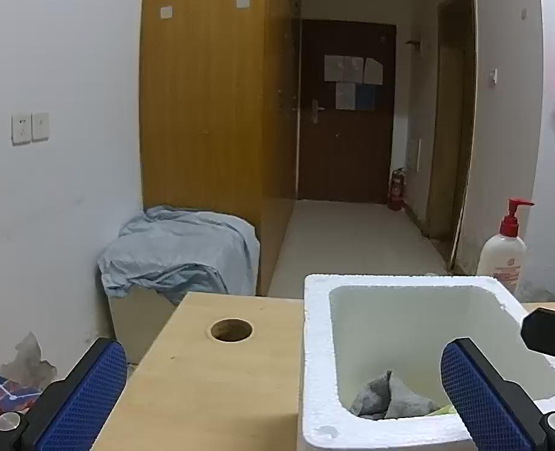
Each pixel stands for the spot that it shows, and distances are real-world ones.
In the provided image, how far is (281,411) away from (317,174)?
3.93 meters

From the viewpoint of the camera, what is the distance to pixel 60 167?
110.1 cm

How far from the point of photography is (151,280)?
1.30 meters

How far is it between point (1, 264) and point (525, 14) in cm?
234.1

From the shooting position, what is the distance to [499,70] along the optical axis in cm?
171.4

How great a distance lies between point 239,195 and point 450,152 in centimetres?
195.8

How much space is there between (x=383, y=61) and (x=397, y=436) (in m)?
4.20

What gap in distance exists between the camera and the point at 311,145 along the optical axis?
161.64 inches

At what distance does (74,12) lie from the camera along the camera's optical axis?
1020mm

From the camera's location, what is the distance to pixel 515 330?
23.0cm

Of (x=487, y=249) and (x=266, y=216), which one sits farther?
(x=266, y=216)

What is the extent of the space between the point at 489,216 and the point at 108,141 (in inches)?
78.59

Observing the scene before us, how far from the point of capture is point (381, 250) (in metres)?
2.87

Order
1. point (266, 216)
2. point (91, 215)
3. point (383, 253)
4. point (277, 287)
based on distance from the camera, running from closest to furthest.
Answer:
point (91, 215) → point (266, 216) → point (277, 287) → point (383, 253)

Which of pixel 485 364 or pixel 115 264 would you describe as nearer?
pixel 485 364

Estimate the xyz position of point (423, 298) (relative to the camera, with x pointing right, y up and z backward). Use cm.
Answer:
(12.1, -6.1, -29.3)

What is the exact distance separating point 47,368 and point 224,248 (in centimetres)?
80.7

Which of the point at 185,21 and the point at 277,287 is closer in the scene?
the point at 185,21

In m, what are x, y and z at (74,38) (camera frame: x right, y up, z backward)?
(-0.711, 0.659, -1.061)

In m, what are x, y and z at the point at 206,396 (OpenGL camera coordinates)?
(-0.080, -0.189, -0.383)

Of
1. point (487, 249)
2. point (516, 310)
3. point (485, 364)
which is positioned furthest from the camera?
point (487, 249)

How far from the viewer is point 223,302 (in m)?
0.59

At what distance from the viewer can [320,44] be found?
12.342ft
